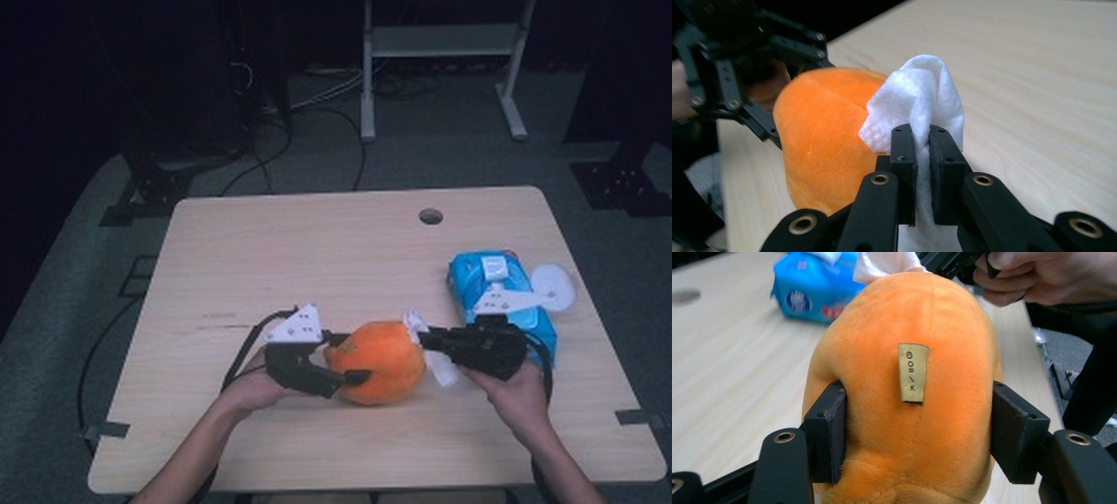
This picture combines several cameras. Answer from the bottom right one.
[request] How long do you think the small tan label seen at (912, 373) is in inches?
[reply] 0.7 inches
